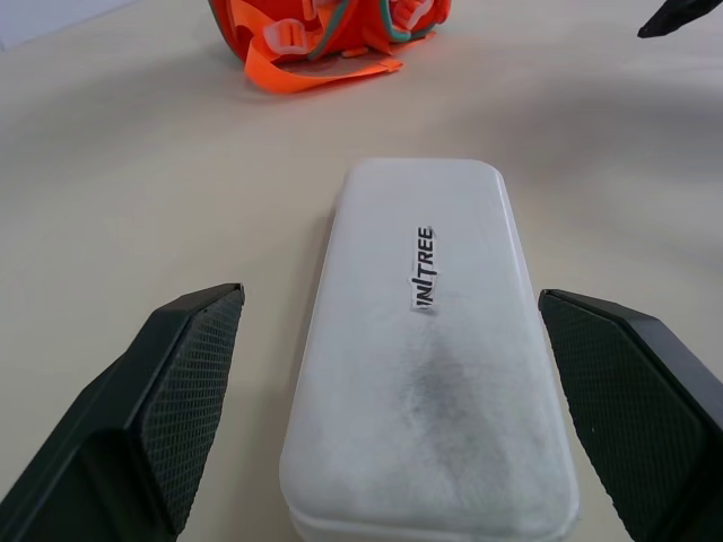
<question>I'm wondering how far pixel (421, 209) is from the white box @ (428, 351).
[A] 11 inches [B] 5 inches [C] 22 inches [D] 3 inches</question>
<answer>D</answer>
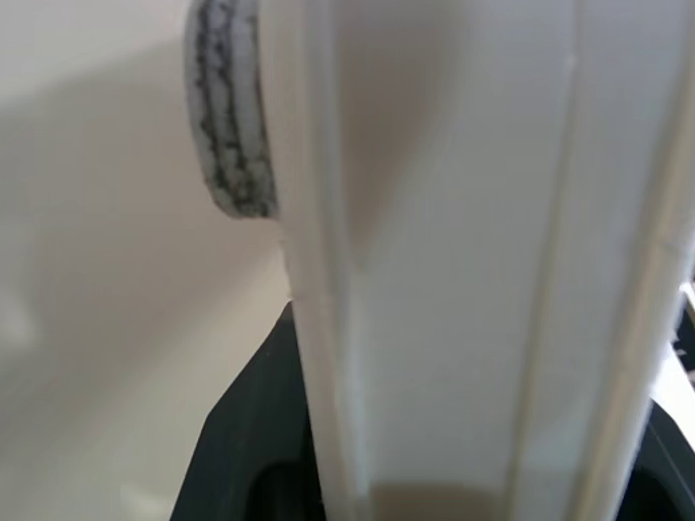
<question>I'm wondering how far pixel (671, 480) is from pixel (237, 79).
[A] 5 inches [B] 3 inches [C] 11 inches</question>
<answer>B</answer>
